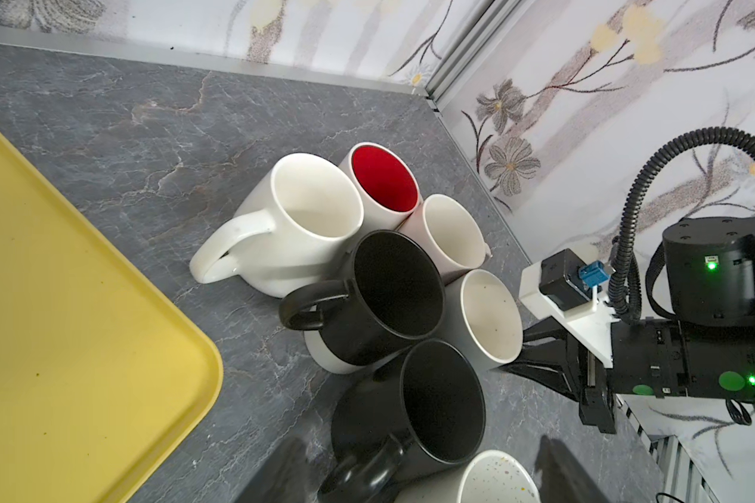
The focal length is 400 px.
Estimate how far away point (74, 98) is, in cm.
32.3
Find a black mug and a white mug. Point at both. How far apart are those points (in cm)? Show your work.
Black mug: at (367, 313), depth ~ 27.2 cm
White mug: at (288, 258), depth ~ 30.4 cm
Difference across the image ~ 7.3 cm
Depth difference = 30.4 - 27.2 = 3.2 cm
Straight-line distance = sqrt(difference across the image**2 + depth difference**2) = sqrt(7.3**2 + 3.2**2) = 8.0 cm
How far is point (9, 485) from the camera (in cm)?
20.0
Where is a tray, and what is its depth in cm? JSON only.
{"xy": [29, 377], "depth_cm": 22.3}
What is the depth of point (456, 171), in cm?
67.3
